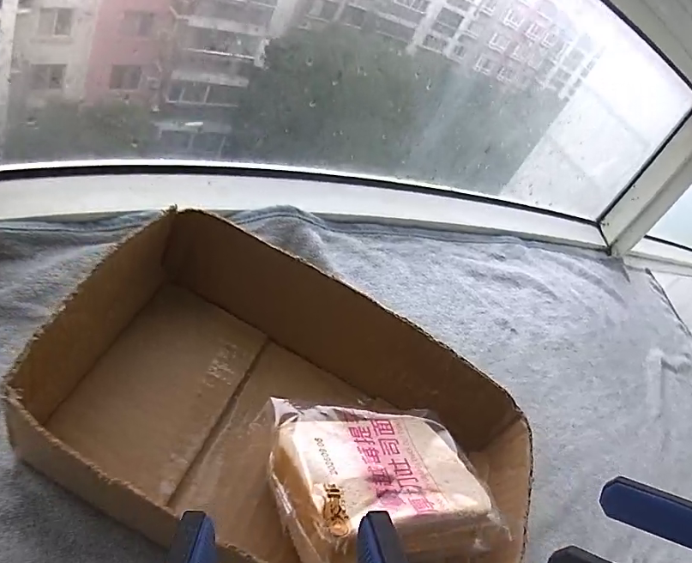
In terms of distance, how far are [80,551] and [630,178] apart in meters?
0.83

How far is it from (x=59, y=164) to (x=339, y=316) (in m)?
0.23

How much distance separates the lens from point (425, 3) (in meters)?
0.38

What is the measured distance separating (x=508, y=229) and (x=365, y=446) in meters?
0.43

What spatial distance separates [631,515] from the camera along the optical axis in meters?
0.18

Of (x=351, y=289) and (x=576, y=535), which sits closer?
(x=351, y=289)

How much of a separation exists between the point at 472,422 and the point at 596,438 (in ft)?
0.63

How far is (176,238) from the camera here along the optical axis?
316 mm

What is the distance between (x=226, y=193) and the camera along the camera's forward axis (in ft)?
1.36

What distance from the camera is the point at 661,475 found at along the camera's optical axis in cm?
45.8

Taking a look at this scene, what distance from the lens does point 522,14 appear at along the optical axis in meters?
0.42

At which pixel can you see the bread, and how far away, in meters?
[385, 481], 0.237 meters

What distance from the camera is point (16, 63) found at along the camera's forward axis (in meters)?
0.27

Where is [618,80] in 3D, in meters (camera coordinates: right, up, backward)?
(0.324, 0.253, -0.539)

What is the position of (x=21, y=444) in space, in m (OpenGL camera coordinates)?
(-0.148, -0.069, -0.198)

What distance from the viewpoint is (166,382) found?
28.4 cm

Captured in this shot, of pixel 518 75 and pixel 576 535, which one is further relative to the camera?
pixel 518 75

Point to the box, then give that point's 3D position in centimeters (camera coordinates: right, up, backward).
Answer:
(94, 353), at (-13.9, -3.6, -26.7)

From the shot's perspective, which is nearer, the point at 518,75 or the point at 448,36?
the point at 448,36
